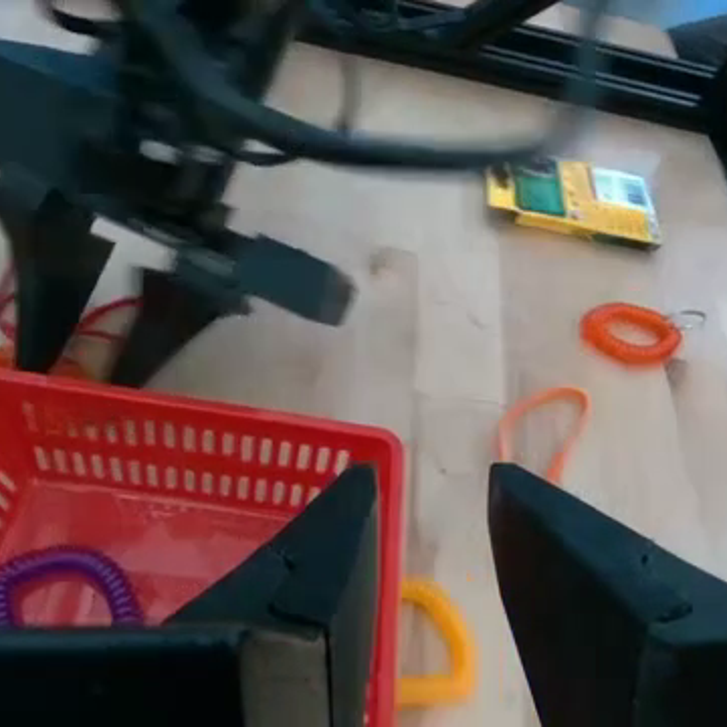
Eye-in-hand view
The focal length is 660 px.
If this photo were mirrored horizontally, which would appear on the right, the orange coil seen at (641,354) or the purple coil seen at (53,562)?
the purple coil
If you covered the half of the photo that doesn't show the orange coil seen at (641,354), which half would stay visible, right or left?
right
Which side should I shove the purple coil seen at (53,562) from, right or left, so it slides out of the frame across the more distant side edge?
left
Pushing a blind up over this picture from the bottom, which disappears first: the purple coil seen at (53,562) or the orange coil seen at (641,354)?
the purple coil
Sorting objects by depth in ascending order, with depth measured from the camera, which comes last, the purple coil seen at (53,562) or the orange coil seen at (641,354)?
the orange coil
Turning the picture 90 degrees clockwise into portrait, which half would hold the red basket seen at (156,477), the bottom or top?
top
